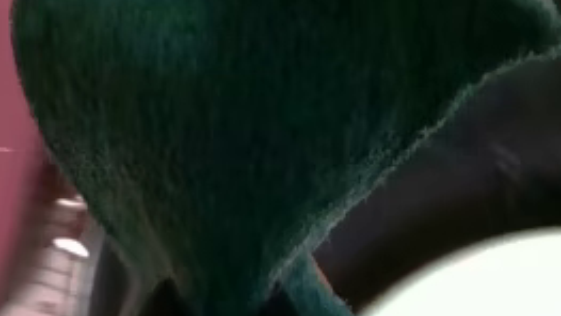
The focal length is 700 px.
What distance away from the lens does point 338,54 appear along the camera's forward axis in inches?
3.03

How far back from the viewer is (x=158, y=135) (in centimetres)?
8.1

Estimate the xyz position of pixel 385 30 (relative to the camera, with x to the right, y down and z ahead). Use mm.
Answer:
(11, -14, 77)

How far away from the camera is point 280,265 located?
0.278 ft

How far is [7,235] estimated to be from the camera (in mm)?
223

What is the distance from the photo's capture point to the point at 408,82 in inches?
3.10

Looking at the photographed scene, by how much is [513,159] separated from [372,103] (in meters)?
0.170

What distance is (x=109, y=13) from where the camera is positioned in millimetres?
80

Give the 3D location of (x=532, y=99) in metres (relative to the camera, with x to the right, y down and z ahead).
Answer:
(0.081, -0.020, 0.233)

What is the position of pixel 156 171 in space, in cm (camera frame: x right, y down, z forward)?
(-1.5, 0.2, 8.2)

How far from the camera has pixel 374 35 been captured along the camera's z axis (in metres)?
0.077

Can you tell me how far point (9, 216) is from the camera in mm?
221

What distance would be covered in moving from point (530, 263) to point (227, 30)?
0.193 m

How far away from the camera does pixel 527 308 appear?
0.805ft

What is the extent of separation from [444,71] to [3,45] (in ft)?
0.560
